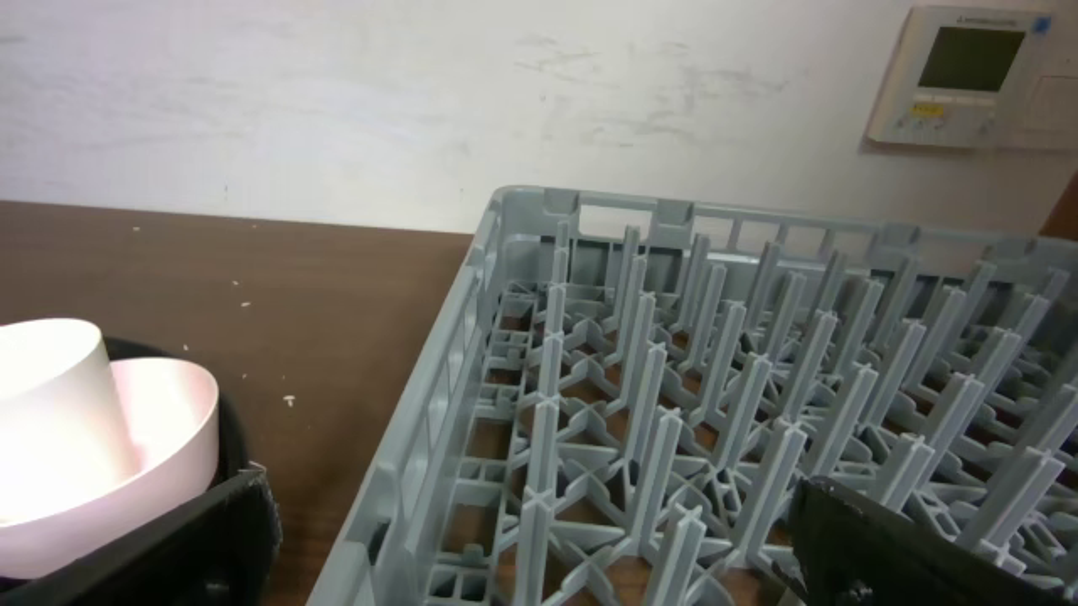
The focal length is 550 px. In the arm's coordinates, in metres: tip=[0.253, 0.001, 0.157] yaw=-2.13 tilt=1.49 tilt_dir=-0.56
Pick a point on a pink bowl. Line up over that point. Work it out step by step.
Pink bowl: pixel (169, 419)
Spot straight below the gripper: below the picture
Offset right in the picture ≈ -0.199 m
Offset up in the picture ≈ 0.167 m
Picture right, in the arm's axes = (cos(yaw), sin(yaw)) = (cos(-2.13), sin(-2.13)) = (-0.531, -0.848)
Picture up, in the arm's axes = (-sin(yaw), cos(yaw)) = (0.848, -0.531)
Move = offset right × picture right + offset up × picture up = -0.199 × (-0.531, -0.848) + 0.167 × (0.848, -0.531) = (0.247, 0.080) m
New position = tip + move = (0.253, 0.001) + (0.247, 0.080) = (0.500, 0.081) m
Length of the move = √(0.247² + 0.080²) = 0.260 m
Lined up to begin with (within 0.02 m)? 0.260 ≥ 0.02, so no
